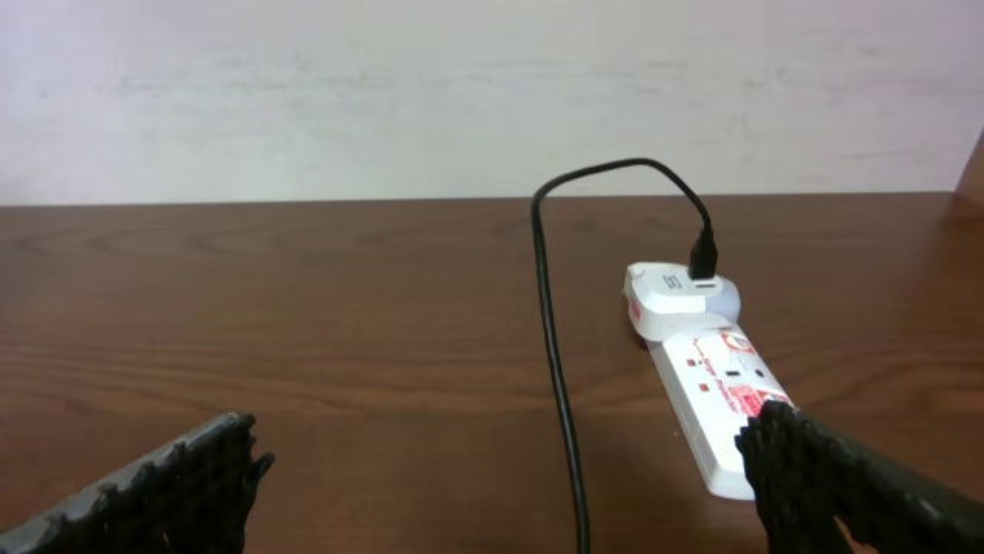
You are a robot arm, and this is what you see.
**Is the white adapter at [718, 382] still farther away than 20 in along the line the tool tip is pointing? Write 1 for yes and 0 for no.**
0

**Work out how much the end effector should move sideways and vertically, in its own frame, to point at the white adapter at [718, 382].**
You'd move 13.9 cm right and 11.4 cm down.

